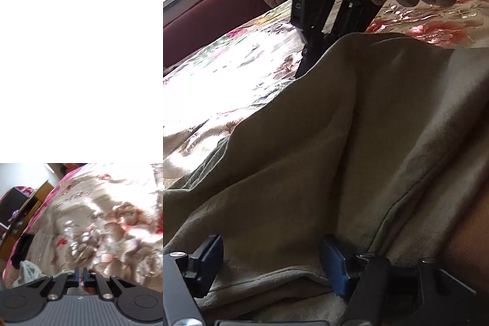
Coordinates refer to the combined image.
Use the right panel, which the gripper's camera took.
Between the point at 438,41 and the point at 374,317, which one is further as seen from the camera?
the point at 438,41

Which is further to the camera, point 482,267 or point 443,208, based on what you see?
point 443,208

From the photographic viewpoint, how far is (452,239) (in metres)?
0.121

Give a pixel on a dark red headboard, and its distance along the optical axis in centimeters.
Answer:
[192, 33], 179.8 centimeters

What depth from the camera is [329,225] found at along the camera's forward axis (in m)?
0.156

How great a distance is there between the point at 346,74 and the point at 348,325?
0.145 m

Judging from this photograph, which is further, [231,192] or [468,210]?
[231,192]

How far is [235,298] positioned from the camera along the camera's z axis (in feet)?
0.423

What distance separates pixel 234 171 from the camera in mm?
176

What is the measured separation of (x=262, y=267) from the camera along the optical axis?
14.4cm

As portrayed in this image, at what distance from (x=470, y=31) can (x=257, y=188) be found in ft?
0.947

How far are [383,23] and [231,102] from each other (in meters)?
0.272

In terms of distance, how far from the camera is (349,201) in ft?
0.522

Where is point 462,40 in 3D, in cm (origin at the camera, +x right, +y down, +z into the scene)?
(15.4, -13.0, 26.8)

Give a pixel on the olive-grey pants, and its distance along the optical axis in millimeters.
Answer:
(308,145), 171 millimeters

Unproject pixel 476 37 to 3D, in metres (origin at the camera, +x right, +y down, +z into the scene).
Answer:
(0.168, -0.133, 0.260)

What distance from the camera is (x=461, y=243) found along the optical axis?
0.118 meters

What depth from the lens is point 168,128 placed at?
435mm

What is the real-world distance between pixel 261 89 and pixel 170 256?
13.07 inches
